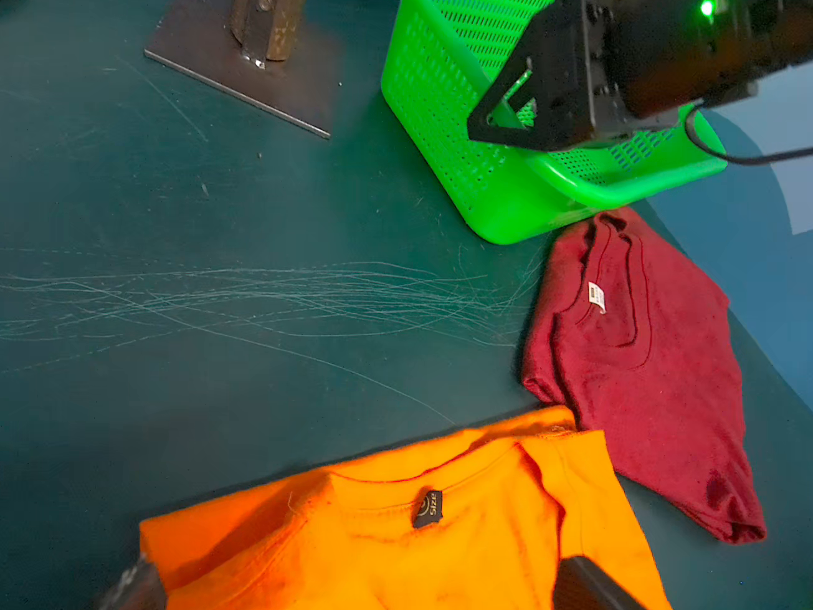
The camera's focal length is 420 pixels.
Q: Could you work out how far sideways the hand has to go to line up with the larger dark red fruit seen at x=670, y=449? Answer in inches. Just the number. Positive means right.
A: not in view
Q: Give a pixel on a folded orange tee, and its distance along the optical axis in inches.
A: x=481, y=506, 9.2 inches
